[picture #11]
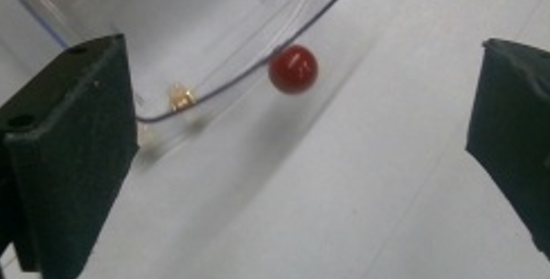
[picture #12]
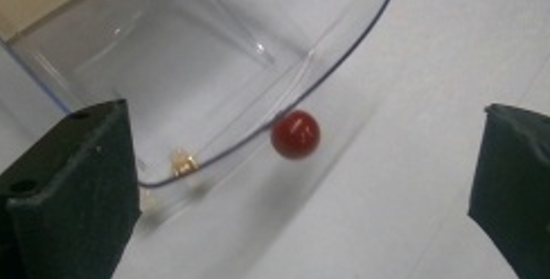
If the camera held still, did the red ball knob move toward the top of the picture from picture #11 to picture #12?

No.

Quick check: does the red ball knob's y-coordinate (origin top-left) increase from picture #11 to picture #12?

Yes.

